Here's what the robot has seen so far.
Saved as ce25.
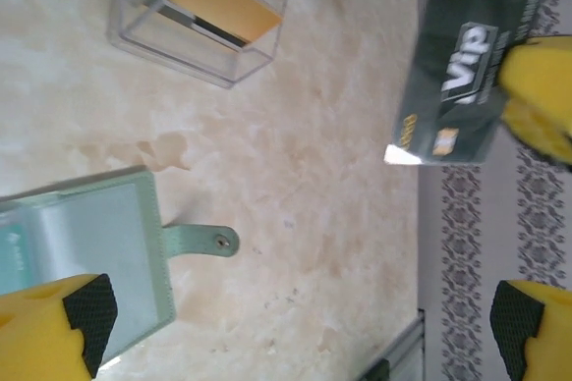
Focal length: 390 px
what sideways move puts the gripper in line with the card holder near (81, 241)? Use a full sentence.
Compared with the fingertips, the card holder near (81, 241) sits off to the side by 12.2 centimeters to the left.

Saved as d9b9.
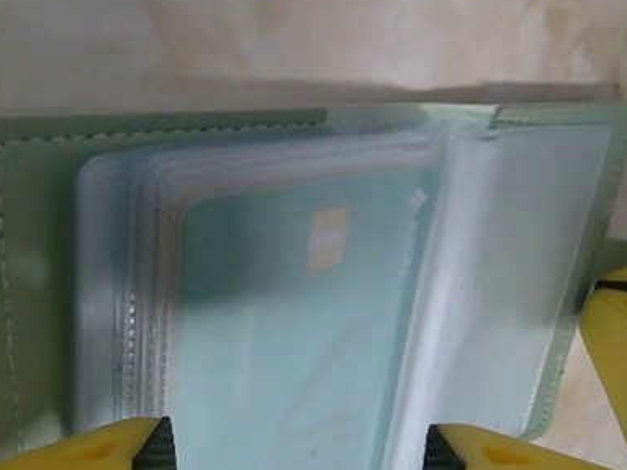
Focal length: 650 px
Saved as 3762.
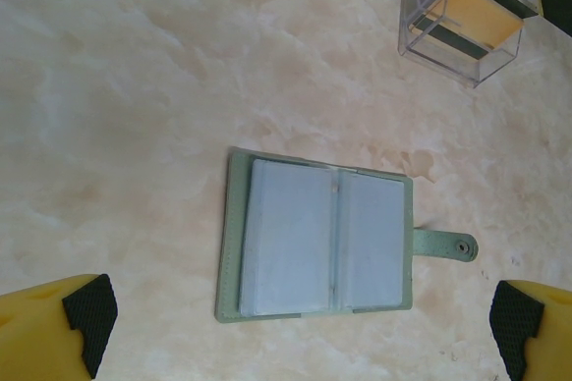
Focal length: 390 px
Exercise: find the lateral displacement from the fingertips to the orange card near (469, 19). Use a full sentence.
Measured left/right from the fingertips, the orange card near (469, 19) sits 14.1 centimeters to the right.

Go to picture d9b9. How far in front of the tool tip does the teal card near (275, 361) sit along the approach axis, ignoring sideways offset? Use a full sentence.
Along where the gripper points, the separation between its tips and the teal card near (275, 361) is 2.2 centimeters.

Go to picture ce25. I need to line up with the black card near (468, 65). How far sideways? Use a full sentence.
The left/right gap between the gripper fingers and the black card near (468, 65) measures 6.4 centimeters to the right.

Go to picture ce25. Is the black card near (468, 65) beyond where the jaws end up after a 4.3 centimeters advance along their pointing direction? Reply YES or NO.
YES

